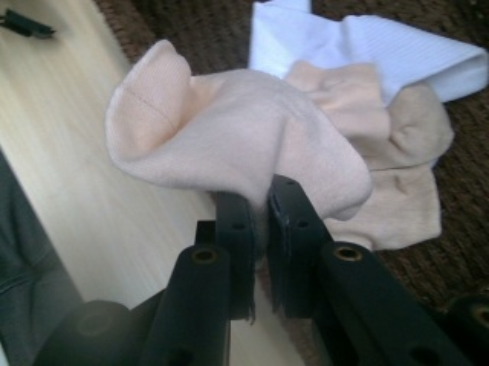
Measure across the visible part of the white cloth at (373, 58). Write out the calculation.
True size ≈ 19.0 cm
Endpoints: (253, 27), (484, 87)
Size in the image = √((484 − 253)² + (87 − 27)²) = 239 px
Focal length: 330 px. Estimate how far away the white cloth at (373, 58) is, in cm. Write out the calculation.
Distance = focal length × true size / size in the image = 330 × 19.0 / 239 = 26.2 cm
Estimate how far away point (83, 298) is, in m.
0.309
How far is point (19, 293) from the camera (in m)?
0.415
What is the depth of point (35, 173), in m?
0.318
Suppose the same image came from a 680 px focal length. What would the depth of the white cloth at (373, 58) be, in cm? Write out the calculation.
Distance = focal length × true size / size in the image = 680 × 19.0 / 239 = 54.1 cm
